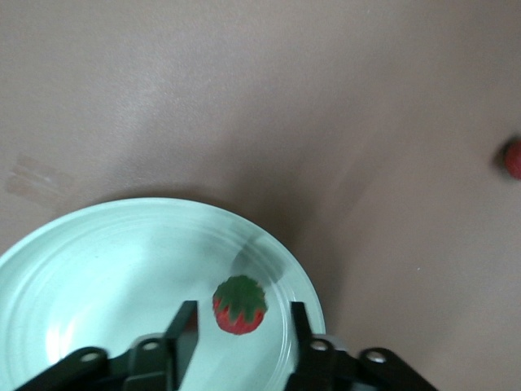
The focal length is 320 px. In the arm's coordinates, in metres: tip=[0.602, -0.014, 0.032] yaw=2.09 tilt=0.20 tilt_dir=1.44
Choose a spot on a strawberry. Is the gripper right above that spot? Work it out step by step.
Strawberry: pixel (239, 303)
Where the gripper would land: (243, 317)
Offset right in the image ≈ -0.001 m
Offset up in the image ≈ 0.005 m
Image right, in the arm's axes = (cos(yaw), sin(yaw)) = (cos(2.09), sin(2.09)) = (-0.496, 0.868)
Image up, in the arm's axes = (-sin(yaw), cos(yaw)) = (-0.868, -0.496)
Move = offset right × image right + offset up × image up = -0.001 × (-0.496, 0.868) + 0.005 × (-0.868, -0.496) = (-0.004, -0.003) m
Goal = tip + move = (0.602, -0.014) + (-0.004, -0.003) = (0.598, -0.017) m
Length of the move = √((-0.004)² + (-0.003)²) = 0.005 m
Lined up (within 0.02 m)? 0.005 < 0.02, so yes
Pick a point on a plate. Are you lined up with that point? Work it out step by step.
Plate: pixel (103, 276)
Where the gripper would land: (243, 317)
Offset right in the image ≈ -0.079 m
Offset up in the image ≈ 0.014 m
Image right, in the arm's axes = (cos(yaw), sin(yaw)) = (cos(2.09), sin(2.09)) = (-0.496, 0.868)
Image up, in the arm's axes = (-sin(yaw), cos(yaw)) = (-0.868, -0.496)
Move = offset right × image right + offset up × image up = -0.079 × (-0.496, 0.868) + 0.014 × (-0.868, -0.496) = (0.027, -0.076) m
Goal = tip + move = (0.602, -0.014) + (0.027, -0.076) = (0.629, -0.090) m
Length of the move = √(0.027² + (-0.076)²) = 0.081 m
Lined up (within 0.02 m)? 0.081 ≥ 0.02, so no
